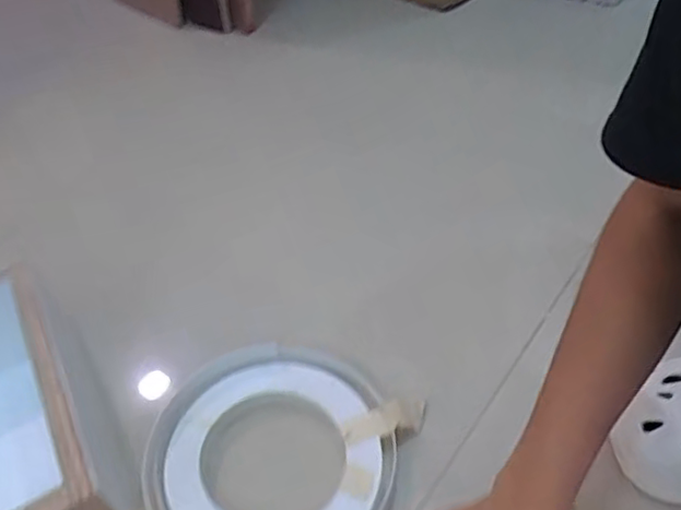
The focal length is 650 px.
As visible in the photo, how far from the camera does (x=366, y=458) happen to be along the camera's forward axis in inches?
21.91

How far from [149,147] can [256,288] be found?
11.74 inches

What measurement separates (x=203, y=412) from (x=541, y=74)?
842 mm

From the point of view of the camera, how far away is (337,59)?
110.4 centimetres

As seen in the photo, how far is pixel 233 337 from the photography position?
113.5 cm

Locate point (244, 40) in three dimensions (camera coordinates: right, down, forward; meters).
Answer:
(-0.157, -0.351, 1.052)

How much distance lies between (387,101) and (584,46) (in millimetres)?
347

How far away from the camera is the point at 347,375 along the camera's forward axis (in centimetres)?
61.4

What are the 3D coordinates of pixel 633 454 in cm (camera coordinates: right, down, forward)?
(22.7, 15.4, 50.9)

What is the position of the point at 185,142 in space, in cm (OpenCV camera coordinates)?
(-26.1, -19.1, 110.0)

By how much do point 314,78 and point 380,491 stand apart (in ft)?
2.469

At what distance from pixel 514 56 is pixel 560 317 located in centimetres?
62.8

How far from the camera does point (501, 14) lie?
1077 millimetres

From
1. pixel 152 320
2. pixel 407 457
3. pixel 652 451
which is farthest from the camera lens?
pixel 152 320

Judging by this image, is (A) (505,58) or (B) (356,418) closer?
(B) (356,418)

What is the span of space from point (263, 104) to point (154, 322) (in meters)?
0.405

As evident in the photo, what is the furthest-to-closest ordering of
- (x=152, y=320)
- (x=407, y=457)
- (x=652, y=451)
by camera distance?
(x=152, y=320) > (x=407, y=457) > (x=652, y=451)

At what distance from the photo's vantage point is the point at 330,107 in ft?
3.697

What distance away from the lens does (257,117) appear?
1.117m

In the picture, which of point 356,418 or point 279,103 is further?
point 279,103

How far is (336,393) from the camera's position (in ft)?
1.964

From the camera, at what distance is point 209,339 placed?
110.6 cm

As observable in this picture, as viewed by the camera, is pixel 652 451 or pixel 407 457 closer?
pixel 652 451
